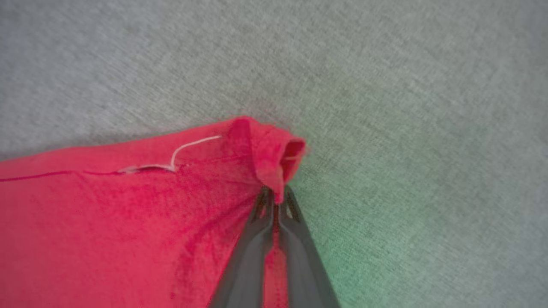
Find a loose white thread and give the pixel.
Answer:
(197, 142)

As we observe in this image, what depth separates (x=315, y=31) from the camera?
0.279ft

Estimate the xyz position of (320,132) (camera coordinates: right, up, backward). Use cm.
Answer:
(2.0, 1.6, -9.1)

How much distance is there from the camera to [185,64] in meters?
0.088

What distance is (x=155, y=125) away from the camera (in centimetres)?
9.1

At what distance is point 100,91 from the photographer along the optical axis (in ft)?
0.296

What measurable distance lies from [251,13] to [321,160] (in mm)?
66

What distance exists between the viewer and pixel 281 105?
3.51 inches

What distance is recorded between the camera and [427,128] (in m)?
0.085

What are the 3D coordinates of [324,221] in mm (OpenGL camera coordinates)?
(23, -24, -96)

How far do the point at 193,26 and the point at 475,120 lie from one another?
122 mm

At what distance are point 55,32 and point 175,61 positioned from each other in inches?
2.21

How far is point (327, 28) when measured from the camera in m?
0.085

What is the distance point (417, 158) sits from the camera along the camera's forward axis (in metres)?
0.086

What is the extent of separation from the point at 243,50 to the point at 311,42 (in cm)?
2.8
